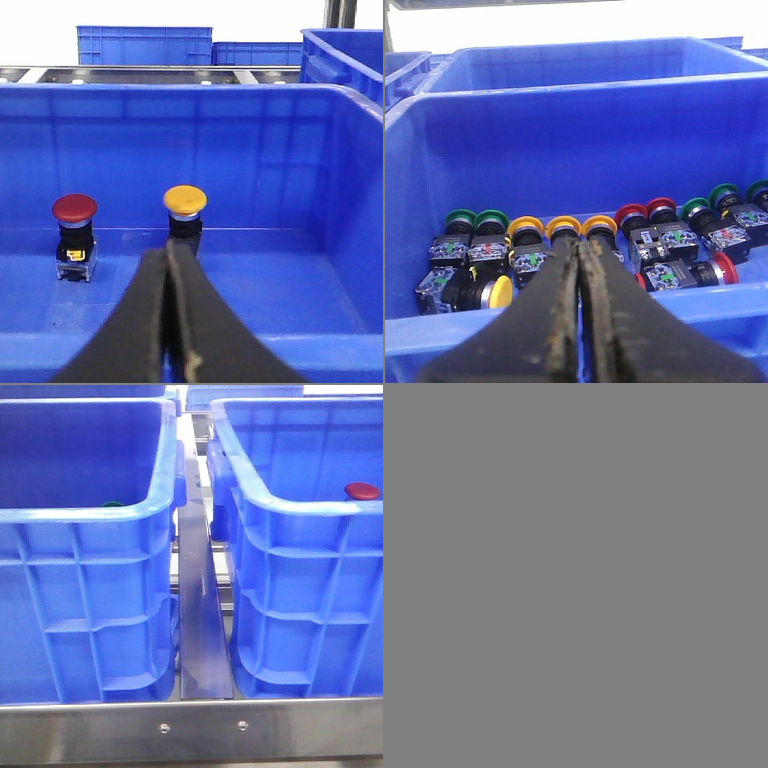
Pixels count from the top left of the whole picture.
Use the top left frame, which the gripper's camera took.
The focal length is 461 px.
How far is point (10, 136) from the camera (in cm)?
45.3
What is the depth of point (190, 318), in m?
0.081
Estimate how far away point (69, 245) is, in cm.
41.1
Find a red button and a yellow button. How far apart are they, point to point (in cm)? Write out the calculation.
Red button: at (74, 208), depth ≈ 40.3 cm
Yellow button: at (185, 199), depth ≈ 40.8 cm
Offset in the image plane ≈ 9.7 cm
Depth offset = 40.8 - 40.3 = 0.5 cm
Straight-line distance = √(offset in the image plane² + depth offset²) = √(9.7² + 0.5²) = 9.7 cm
